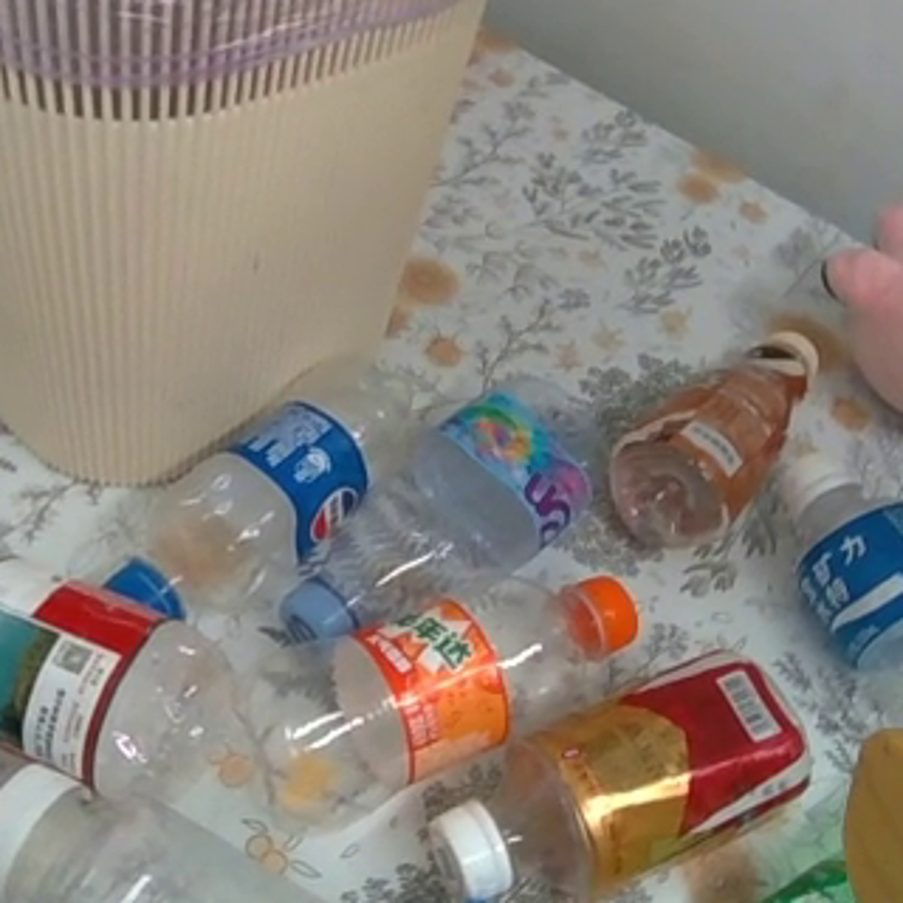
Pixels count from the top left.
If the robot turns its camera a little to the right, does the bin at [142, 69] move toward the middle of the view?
no
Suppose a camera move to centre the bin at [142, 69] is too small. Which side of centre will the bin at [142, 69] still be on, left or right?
left
